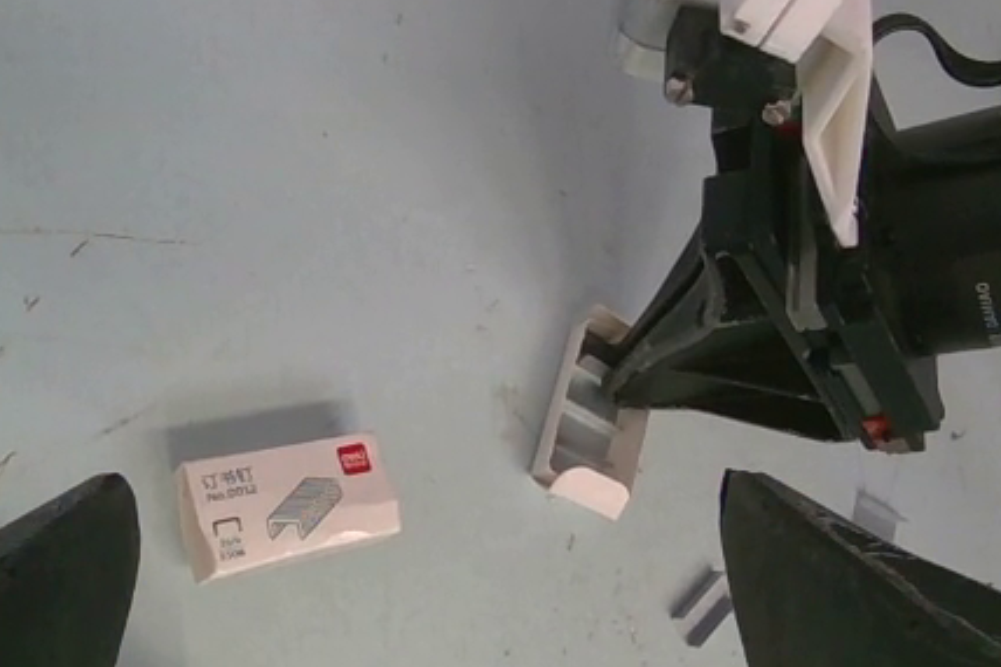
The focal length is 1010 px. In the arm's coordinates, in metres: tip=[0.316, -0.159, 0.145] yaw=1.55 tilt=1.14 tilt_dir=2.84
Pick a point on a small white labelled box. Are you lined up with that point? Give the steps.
Small white labelled box: at (298, 502)
Spot straight below the gripper: (195, 524)
Offset right in the image ≈ 0.027 m
Offset up in the image ≈ 0.006 m
Image right, in the arm's axes = (cos(yaw), sin(yaw)) = (cos(1.55), sin(1.55)) = (0.021, 1.000)
Image up, in the arm's axes = (-sin(yaw), cos(yaw)) = (-1.000, 0.021)
Move = offset right × image right + offset up × image up = 0.027 × (0.021, 1.000) + 0.006 × (-1.000, 0.021) = (-0.005, 0.027) m
New position = tip + move = (0.316, -0.159) + (-0.005, 0.027) = (0.311, -0.132) m
Length of the move = √((-0.005)² + 0.027²) = 0.027 m
Lined up (within 0.02 m)? 0.027 ≥ 0.02, so no
